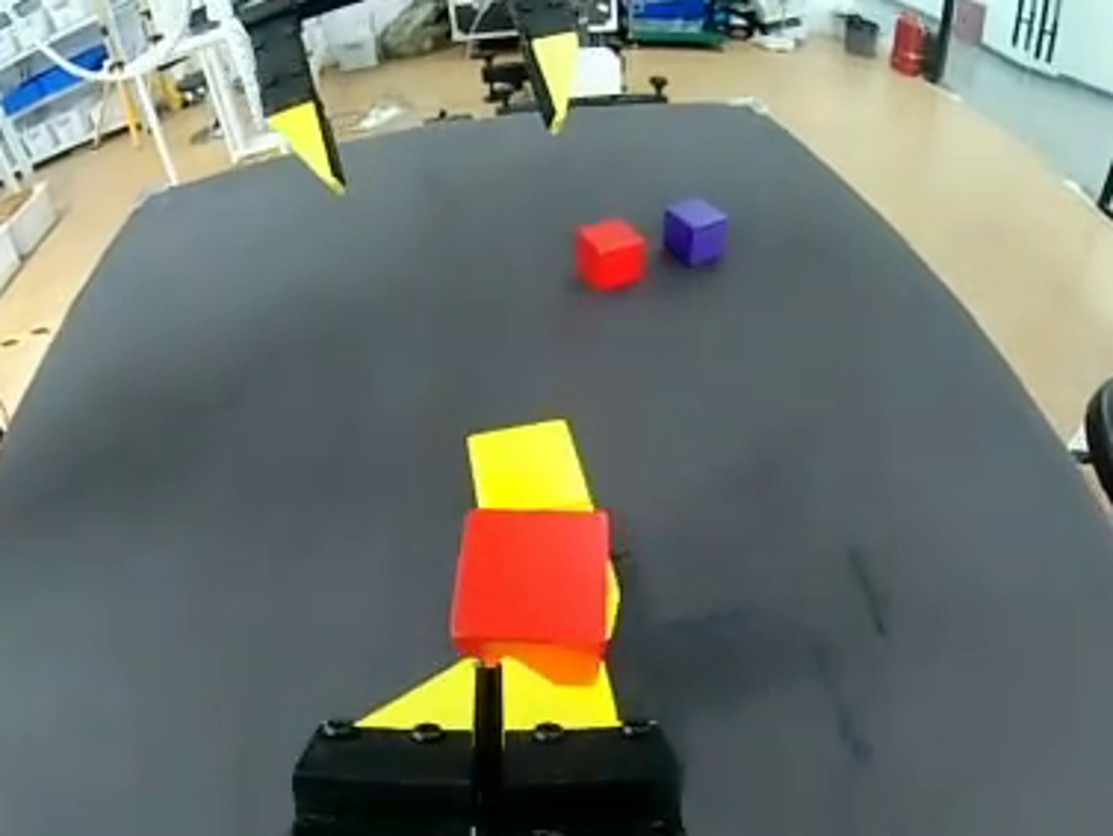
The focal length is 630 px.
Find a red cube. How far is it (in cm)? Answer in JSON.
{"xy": [535, 565], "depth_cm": 12.5}
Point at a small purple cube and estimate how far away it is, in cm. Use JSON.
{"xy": [692, 223], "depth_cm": 36.4}
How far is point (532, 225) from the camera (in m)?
0.425
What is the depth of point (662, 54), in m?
3.159
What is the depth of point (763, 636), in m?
0.223
